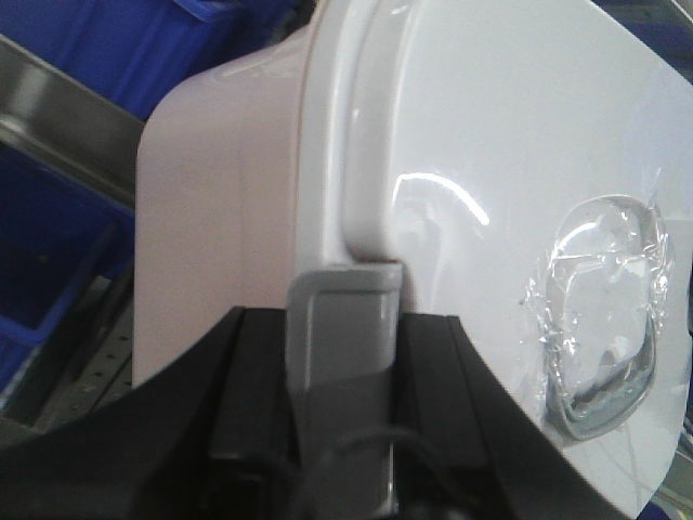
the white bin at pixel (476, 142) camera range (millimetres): 147
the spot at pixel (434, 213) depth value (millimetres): 134
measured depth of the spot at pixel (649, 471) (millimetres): 261
